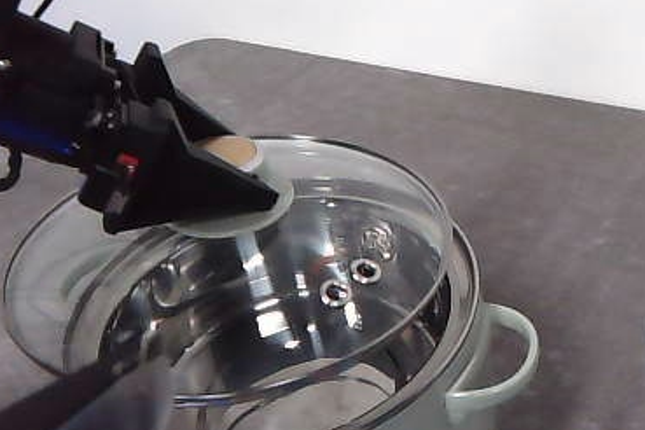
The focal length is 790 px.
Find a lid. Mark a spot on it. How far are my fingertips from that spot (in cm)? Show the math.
Where the fingertips would meet: at (417, 354), depth ≈ 13.4 cm
Lid: at (270, 301), depth ≈ 52.7 cm
Ahead = object depth − fingertip depth = 52.7 − 13.4 = 39.3 cm
Right of the fingertips ≈ -9.9 cm
Down from the fingertips ≈ 4.1 cm
Distance = √(ahead² + right² + down²) = √(39.3² + (-9.9)² + 4.1²) = 40.7 cm
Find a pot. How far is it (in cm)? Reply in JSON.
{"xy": [324, 325], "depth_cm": 53.4}
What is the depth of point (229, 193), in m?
0.427
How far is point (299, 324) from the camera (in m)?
0.534
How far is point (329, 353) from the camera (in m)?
0.537
